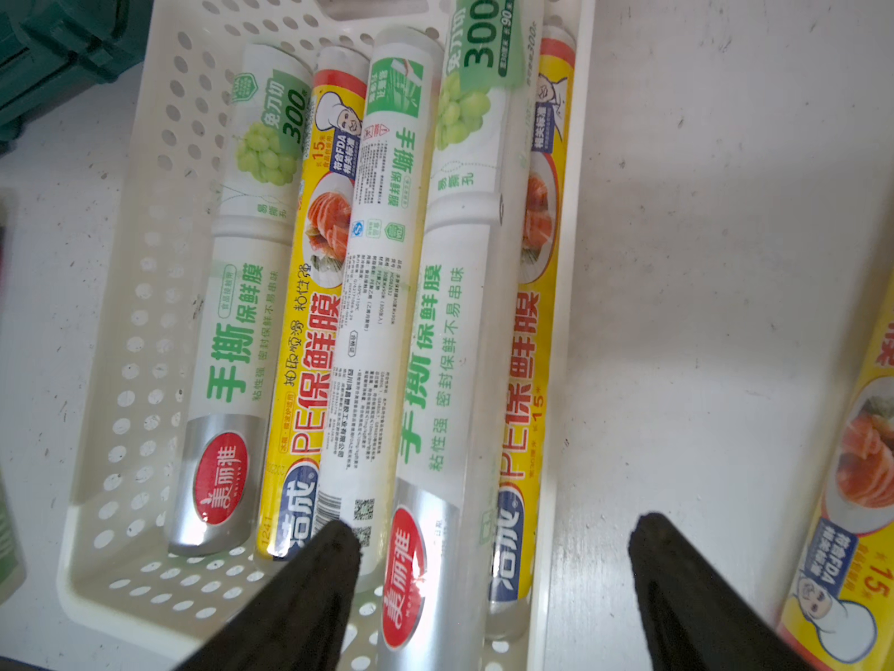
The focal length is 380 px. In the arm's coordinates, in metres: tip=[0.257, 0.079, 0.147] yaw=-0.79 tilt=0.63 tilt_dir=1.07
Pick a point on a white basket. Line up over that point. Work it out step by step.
White basket: pixel (160, 599)
Where the gripper would land: (524, 464)
Error right in the picture ≈ -0.196 m
Error up in the picture ≈ -0.071 m
Picture right, in the arm's axes = (cos(yaw), sin(yaw)) = (cos(-0.79), sin(-0.79)) = (0.704, -0.710)
Picture up, in the arm's axes = (-sin(yaw), cos(yaw)) = (0.710, 0.704)
Move = error right × picture right + error up × picture up = -0.196 × (0.704, -0.710) + (-0.071) × (0.710, 0.704) = (-0.188, 0.089) m
New position = tip + move = (0.257, 0.079) + (-0.188, 0.089) = (0.069, 0.168) m
Length of the move = √((-0.188)² + 0.089²) = 0.208 m
Already lined up (within 0.02 m)? 0.208 ≥ 0.02, so no
